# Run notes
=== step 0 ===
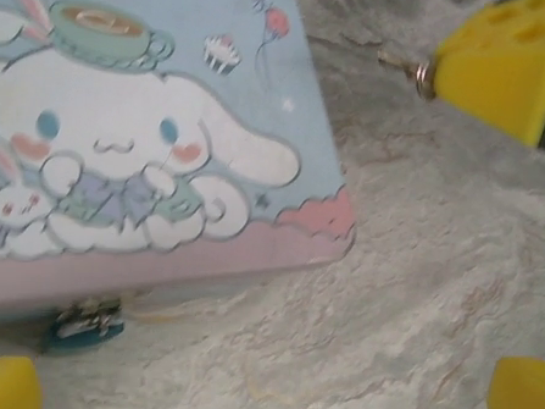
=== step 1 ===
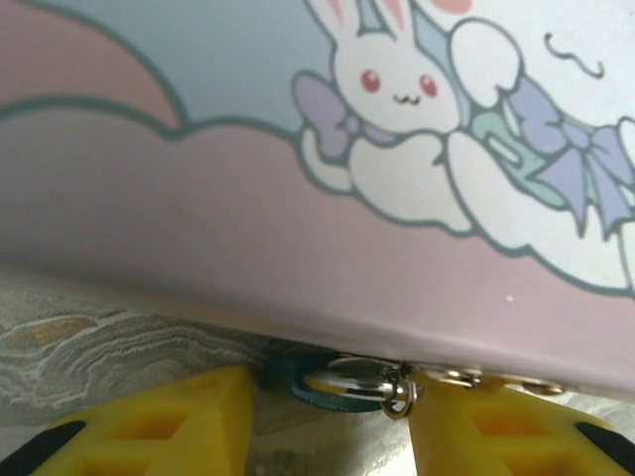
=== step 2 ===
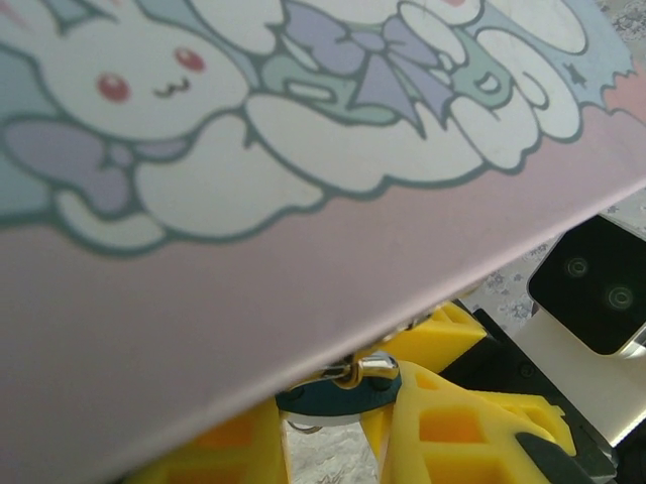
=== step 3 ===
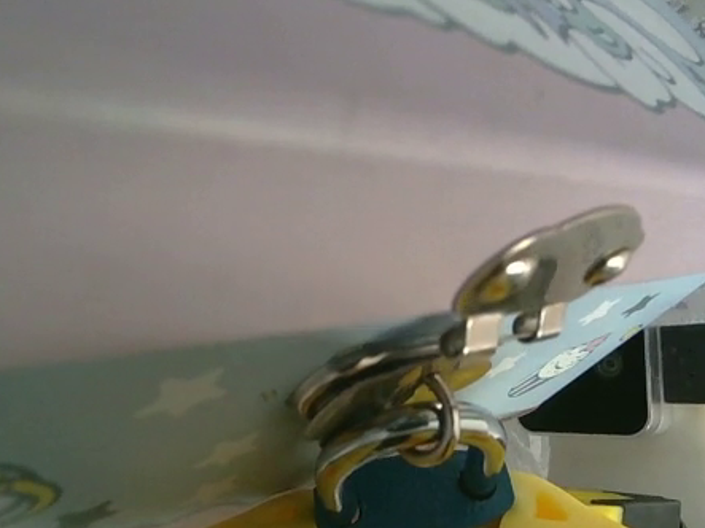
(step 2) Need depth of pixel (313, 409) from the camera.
I'd say 7.3 centimeters.

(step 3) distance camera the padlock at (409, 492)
It's roughly 7.2 centimeters from the lens.

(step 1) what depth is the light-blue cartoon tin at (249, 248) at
Roughly 4.7 centimeters from the viewpoint.

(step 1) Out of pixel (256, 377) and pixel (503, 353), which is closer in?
That's pixel (503, 353).

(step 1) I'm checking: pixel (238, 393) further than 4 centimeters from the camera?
yes

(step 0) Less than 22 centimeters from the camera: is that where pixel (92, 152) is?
yes

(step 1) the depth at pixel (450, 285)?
Somewhere near 5.2 centimeters.

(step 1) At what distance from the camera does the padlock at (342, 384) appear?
Maybe 8.4 centimeters.

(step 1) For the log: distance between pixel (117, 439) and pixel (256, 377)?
About 4.0 centimeters, straight-line.

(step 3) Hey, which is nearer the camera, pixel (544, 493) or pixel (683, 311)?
It's pixel (544, 493).

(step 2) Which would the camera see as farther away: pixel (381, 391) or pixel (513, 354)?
Pixel (513, 354), I'd say.

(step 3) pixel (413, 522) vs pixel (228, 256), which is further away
The more distant is pixel (413, 522).

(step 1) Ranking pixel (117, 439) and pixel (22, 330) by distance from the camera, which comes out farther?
Pixel (22, 330) is the farther one.

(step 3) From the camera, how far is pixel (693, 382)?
It's roughly 16.7 centimeters from the lens.

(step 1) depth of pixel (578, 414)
It's roughly 6.6 centimeters from the lens.

